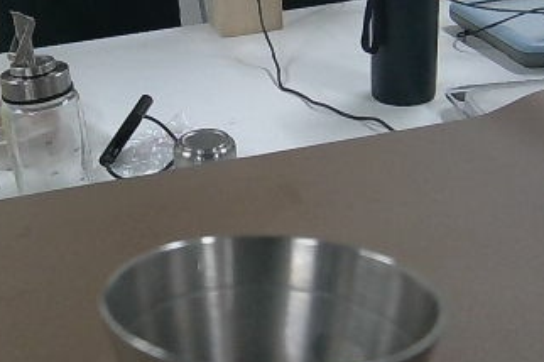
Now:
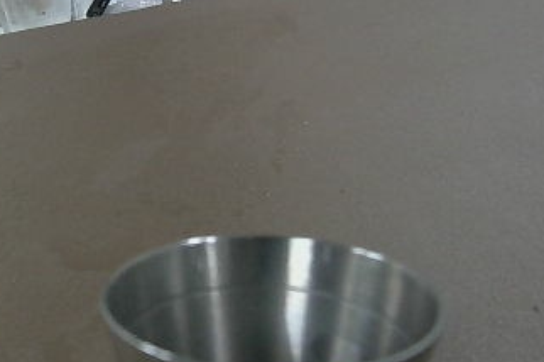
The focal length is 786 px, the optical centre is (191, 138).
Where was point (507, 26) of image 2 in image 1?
[509, 207]
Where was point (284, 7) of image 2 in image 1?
[291, 177]
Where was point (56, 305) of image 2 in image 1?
out of view
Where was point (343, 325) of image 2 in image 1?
moved
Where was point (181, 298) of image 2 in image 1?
moved
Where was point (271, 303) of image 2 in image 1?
moved
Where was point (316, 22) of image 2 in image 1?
[322, 196]
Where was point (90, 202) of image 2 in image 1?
out of view
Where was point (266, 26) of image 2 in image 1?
[272, 198]
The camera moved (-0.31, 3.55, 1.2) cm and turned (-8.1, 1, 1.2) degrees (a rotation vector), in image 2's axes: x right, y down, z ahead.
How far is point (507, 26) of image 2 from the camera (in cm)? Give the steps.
In image 1: (509, 207)
Lens distortion: small
With the camera's turn undone = (509, 207) rotated by (8.1, -1, -1.2) degrees = (493, 89)
Disparity in y = 89 − 26 = 63 px
Pixels from centre = 89 − 138 = -49 px
Depth = (focal length × move down − pixels from centre × move ahead) / disparity = (786 × 3.55 − (-49) × 1.2) / 63 = (2790.3 − (-58.8)) / 63 = 2849.1 / 63 = 45.2 cm
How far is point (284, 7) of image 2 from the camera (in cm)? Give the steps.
In image 1: (291, 177)
Lens distortion: small
With the camera's turn undone = (291, 177) rotated by (8.1, -1, -1.2) degrees = (277, 64)
Disparity in y = 64 − 7 = 57 px
Pixels from centre = 64 − 138 = -74 px
Depth = (focal length × move down − pixels from centre × move ahead) / disparity = (786 × 3.55 − (-74) × 1.2) / 57 = (2790.3 − (-88.8)) / 57 = 2879.1 / 57 = 50.5 cm
